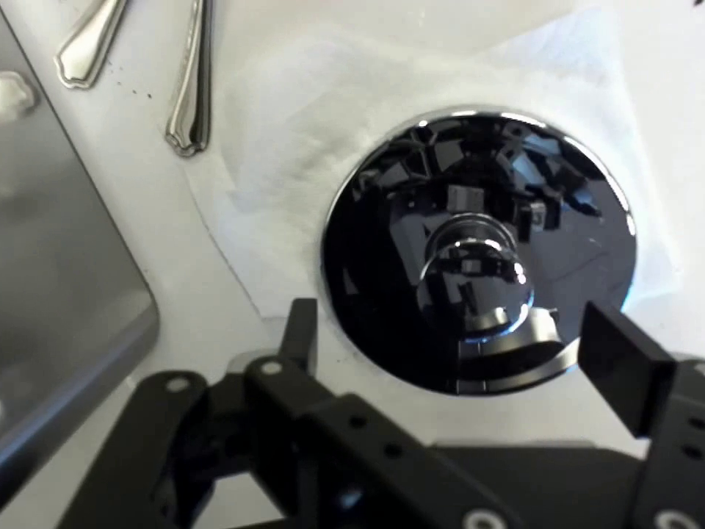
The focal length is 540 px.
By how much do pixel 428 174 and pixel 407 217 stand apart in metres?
0.020

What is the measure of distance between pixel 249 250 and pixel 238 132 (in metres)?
0.056

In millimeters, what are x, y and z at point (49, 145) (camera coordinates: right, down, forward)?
(-129, -51, 229)

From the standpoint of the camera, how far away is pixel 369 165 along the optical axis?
0.742 ft

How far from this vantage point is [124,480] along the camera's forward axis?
3.31 inches

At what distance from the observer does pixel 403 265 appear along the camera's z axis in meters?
0.236

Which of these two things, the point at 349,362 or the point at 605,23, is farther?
the point at 349,362

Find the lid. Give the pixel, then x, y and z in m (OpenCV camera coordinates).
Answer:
[387, 294], at (0.016, 0.013, 0.242)

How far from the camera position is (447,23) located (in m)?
0.205

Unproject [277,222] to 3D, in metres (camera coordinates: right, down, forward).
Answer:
(-0.035, -0.020, 0.249)

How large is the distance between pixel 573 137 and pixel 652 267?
0.218ft

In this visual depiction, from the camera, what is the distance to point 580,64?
20.2 centimetres

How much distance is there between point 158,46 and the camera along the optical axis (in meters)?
0.228

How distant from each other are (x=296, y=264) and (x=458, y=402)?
0.352ft

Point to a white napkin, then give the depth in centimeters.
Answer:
[284, 139], 23.4 centimeters

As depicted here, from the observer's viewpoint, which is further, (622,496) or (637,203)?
(637,203)

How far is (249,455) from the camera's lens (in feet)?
0.383

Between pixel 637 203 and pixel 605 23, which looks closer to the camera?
pixel 605 23

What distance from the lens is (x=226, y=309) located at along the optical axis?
0.899 feet
